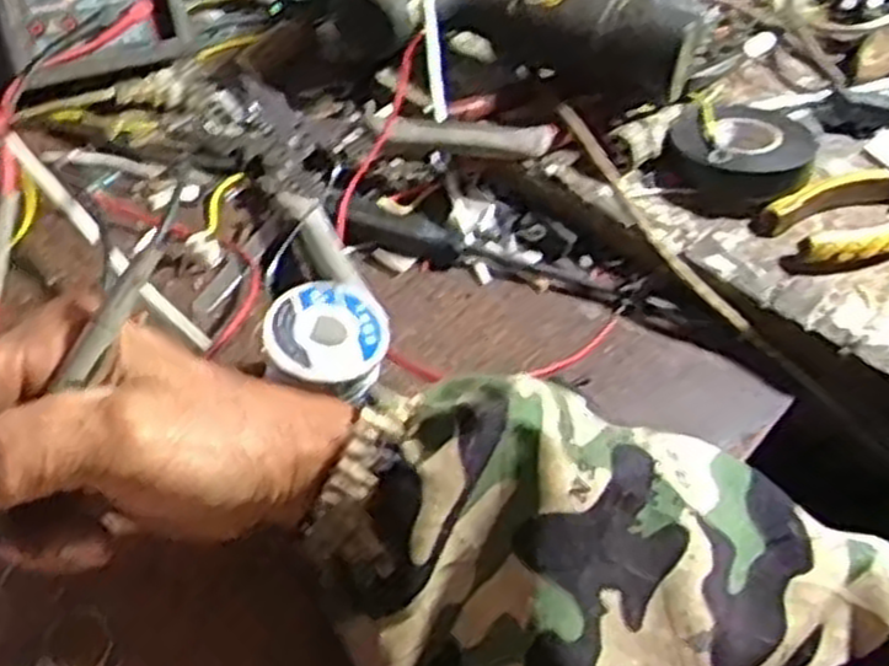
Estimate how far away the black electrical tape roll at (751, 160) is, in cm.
51.9
